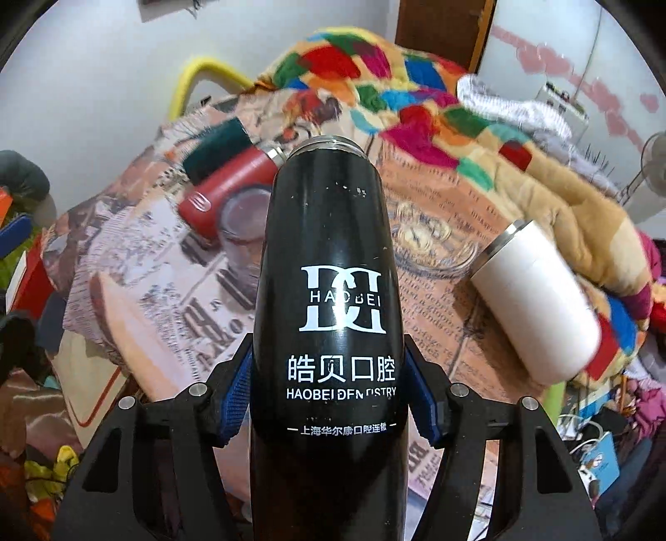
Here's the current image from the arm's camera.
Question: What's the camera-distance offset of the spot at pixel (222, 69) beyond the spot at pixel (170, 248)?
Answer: 66.2 cm

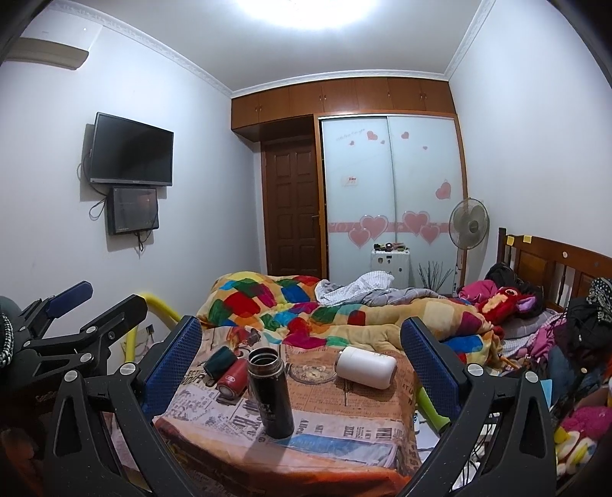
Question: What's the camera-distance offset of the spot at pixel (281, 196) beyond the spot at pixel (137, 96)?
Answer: 205.0 cm

